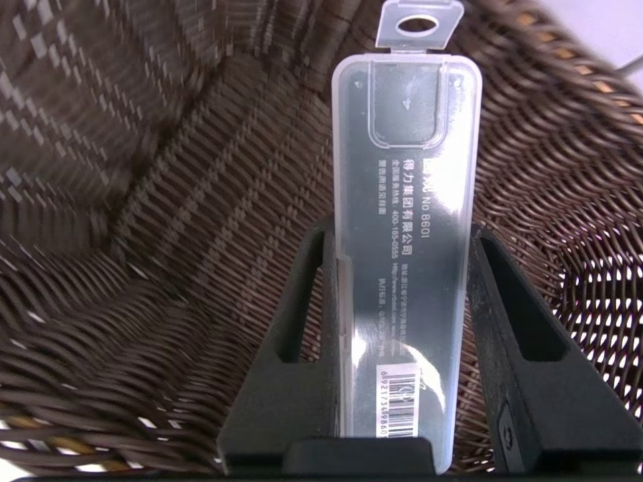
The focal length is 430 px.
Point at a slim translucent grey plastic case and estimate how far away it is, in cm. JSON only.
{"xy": [405, 91], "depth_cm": 14.1}
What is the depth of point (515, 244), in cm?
25.5
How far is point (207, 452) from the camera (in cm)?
11.8
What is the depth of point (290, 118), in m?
0.223
